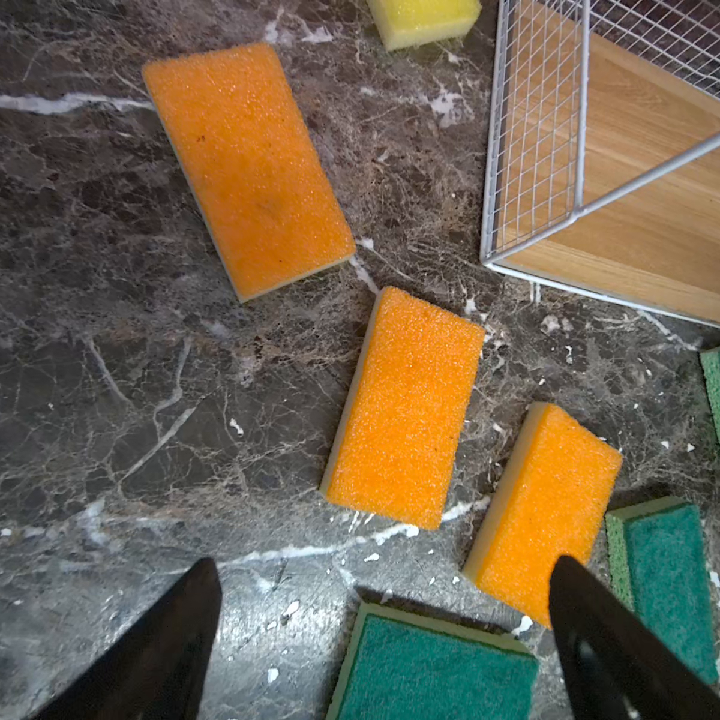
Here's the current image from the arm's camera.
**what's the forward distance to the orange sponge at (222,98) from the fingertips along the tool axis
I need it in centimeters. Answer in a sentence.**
The forward distance from the fingertips along the gripper's axis to the orange sponge at (222,98) is 17.9 cm.

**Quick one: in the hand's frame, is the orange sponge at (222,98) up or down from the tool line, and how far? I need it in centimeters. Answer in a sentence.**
In the gripper's own frame, the vertical correction needed to align with the orange sponge at (222,98) is 10.2 cm up.

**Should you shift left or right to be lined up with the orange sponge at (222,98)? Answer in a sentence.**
Relative to the gripper, the orange sponge at (222,98) is on the left.

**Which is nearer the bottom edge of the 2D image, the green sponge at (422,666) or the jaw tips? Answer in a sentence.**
The green sponge at (422,666) is closer to the bottom edge than the jaw tips.

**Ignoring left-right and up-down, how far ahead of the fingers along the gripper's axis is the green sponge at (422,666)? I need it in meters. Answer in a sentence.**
Along the gripper's pointing direction, the green sponge at (422,666) lies ahead of the fingertips by 0.060 m.

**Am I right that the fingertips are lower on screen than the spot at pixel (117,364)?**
Yes.

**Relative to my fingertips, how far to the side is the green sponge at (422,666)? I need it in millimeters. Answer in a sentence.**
The left-right offset of the green sponge at (422,666) with respect to the end effector is 22 mm to the right.

